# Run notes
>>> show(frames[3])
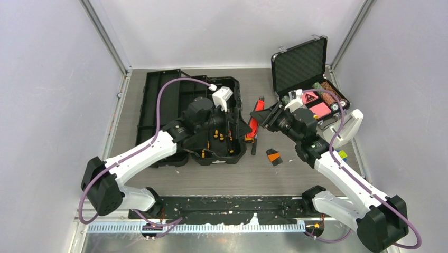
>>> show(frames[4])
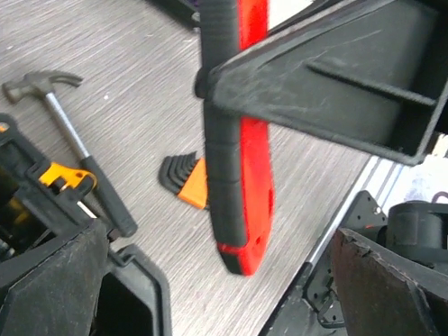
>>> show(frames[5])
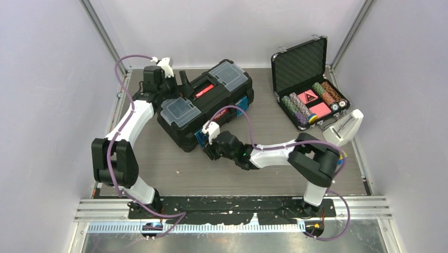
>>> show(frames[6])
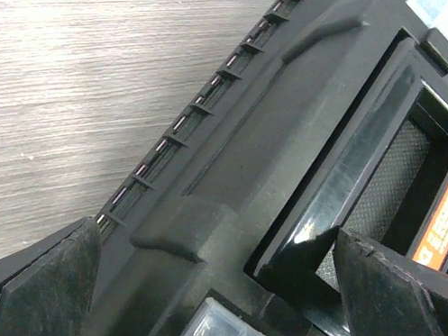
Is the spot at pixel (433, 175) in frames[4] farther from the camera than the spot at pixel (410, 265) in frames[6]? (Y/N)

Y

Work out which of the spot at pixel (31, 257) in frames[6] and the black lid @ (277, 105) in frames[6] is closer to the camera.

the spot at pixel (31, 257) in frames[6]

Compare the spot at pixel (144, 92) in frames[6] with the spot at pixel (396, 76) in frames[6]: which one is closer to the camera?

the spot at pixel (396, 76) in frames[6]

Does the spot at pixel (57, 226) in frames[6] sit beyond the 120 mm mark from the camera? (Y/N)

Y

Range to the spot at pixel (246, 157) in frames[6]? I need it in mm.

approximately 150 mm

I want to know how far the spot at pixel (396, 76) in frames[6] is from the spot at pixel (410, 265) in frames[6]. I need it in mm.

approximately 90 mm

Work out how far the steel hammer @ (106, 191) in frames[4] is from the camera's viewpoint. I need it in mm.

approximately 354 mm

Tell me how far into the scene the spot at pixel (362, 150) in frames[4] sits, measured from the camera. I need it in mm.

approximately 146 mm

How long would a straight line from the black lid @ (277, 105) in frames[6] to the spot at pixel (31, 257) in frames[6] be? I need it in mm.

approximately 105 mm

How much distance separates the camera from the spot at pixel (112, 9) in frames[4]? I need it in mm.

approximately 418 mm

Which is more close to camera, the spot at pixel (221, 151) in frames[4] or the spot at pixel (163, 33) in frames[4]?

the spot at pixel (221, 151) in frames[4]

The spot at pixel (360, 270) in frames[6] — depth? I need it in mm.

approximately 121 mm

